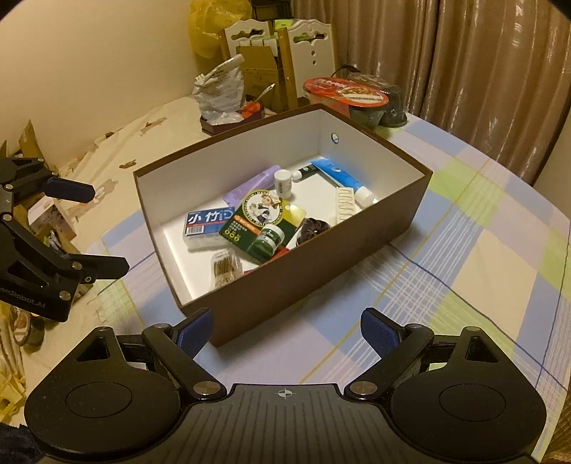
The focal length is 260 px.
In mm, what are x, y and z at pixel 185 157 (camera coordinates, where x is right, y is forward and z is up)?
(-145, 364, 134)

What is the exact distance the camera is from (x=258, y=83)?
45.12 inches

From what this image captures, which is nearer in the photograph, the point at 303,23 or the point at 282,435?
the point at 282,435

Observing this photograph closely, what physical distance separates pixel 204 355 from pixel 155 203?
0.241 m

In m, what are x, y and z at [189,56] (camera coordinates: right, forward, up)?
(-0.597, 1.298, 1.213)

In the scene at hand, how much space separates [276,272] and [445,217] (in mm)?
337

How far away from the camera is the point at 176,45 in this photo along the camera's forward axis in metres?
1.187

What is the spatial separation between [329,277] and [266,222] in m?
0.123

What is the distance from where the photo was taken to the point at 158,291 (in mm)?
347

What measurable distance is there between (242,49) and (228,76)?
0.593ft

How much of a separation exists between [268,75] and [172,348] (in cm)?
131.8

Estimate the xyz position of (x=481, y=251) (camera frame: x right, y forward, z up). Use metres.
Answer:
(0.329, 0.358, -0.006)

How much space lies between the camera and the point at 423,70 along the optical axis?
3.588ft

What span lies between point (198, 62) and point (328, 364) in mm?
1801

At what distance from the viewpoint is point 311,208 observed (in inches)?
16.87

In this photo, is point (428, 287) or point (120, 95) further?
point (120, 95)

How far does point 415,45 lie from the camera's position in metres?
1.032

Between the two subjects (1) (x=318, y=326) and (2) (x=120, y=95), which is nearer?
(1) (x=318, y=326)

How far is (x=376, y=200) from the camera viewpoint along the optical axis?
434 millimetres

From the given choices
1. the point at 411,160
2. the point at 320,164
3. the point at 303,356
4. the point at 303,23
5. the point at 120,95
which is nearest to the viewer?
the point at 303,356

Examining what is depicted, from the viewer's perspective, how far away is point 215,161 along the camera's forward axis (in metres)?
0.398

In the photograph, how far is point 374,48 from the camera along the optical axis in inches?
48.13

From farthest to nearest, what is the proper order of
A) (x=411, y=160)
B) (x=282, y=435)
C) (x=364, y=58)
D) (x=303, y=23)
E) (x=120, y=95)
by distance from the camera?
1. (x=364, y=58)
2. (x=120, y=95)
3. (x=303, y=23)
4. (x=411, y=160)
5. (x=282, y=435)
